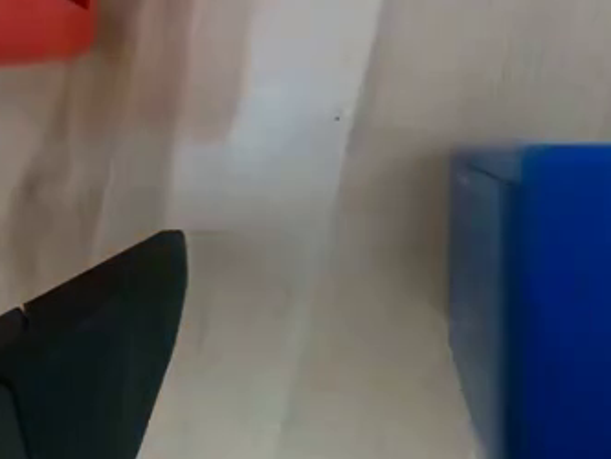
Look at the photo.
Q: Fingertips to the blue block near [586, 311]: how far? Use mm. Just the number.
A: 51
